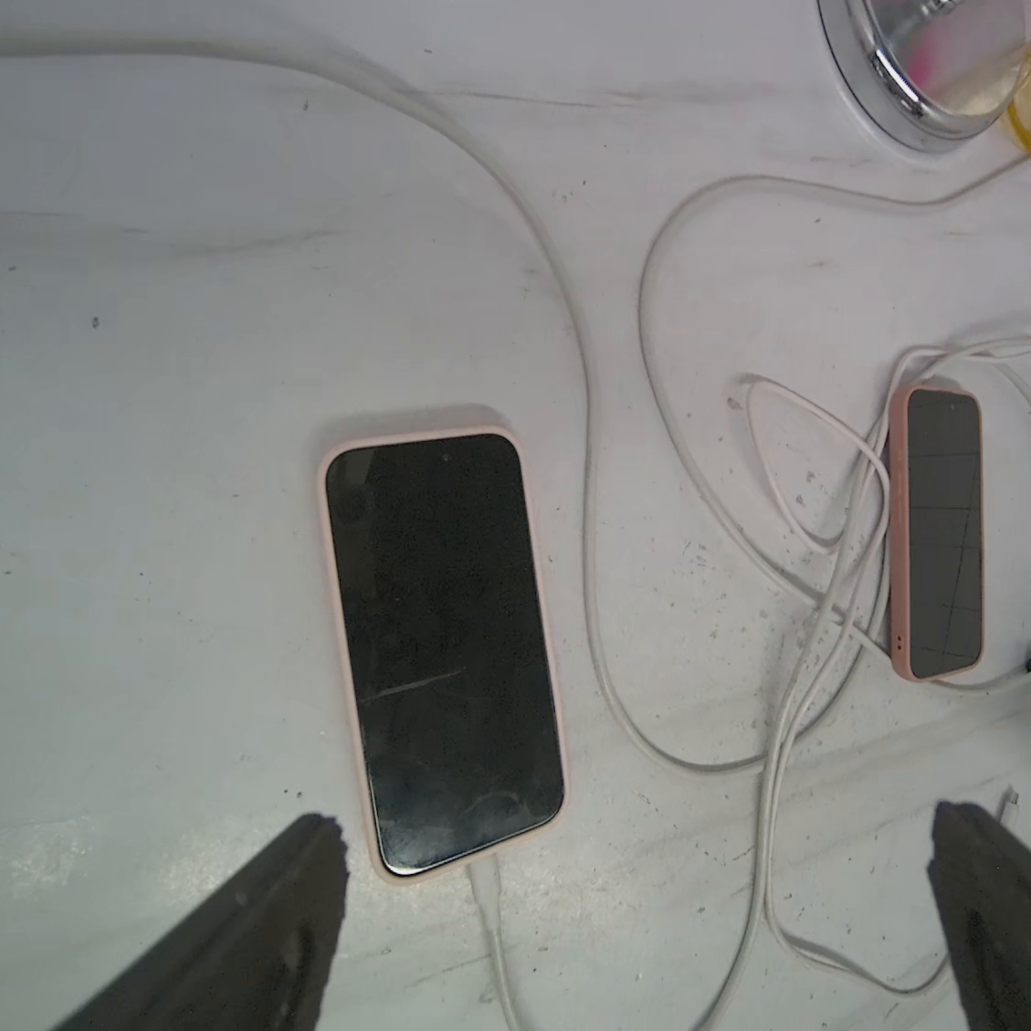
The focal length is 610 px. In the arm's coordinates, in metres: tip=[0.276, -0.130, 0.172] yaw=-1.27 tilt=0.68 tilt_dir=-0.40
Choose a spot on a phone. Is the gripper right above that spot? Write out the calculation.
Phone: pixel (436, 580)
Spot straight below the gripper: (422, 641)
Error right in the image ≈ 0.005 m
Error up in the image ≈ 0.020 m
Image right, in the arm's axes = (cos(yaw), sin(yaw)) = (cos(-1.27), sin(-1.27)) = (0.296, -0.955)
Image up, in the arm's axes = (-sin(yaw), cos(yaw)) = (0.955, 0.296)
Move = error right · image right + error up · image up = 0.005 · (0.296, -0.955) + 0.020 · (0.955, 0.296) = (0.021, 0.001) m
New position = tip + move = (0.276, -0.130) + (0.021, 0.001) = (0.297, -0.129) m
Length of the move = √(0.021² + 0.001²) = 0.021 m
Lined up (within 0.02 m)? 0.021 ≥ 0.02, so no
